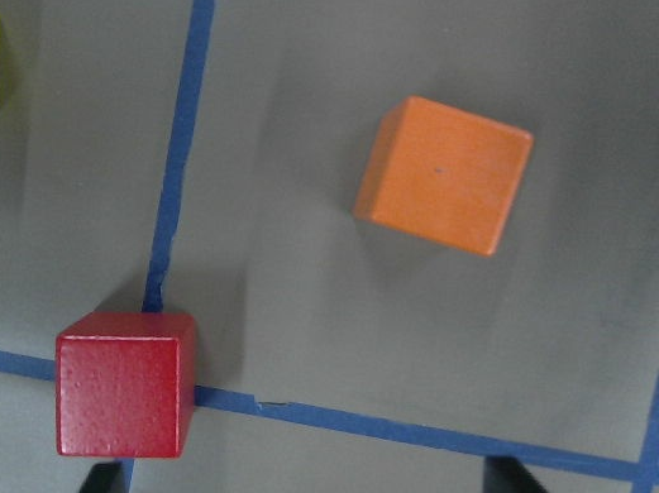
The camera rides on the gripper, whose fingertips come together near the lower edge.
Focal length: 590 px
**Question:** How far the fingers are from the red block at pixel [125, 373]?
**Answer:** It's 9.3 centimeters.

